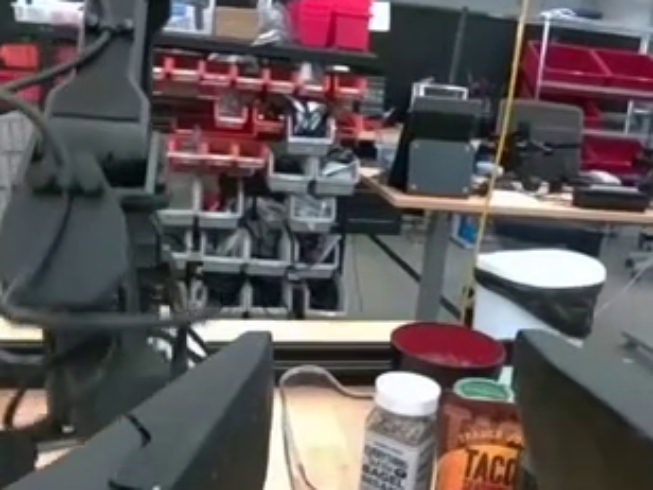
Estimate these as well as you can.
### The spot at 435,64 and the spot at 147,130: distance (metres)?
About 4.55 m

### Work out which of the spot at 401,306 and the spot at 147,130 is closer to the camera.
The spot at 147,130

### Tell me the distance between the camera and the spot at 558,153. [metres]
About 2.97 m

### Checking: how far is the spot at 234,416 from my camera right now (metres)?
About 0.08 m

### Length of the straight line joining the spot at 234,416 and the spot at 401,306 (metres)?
About 3.18 m

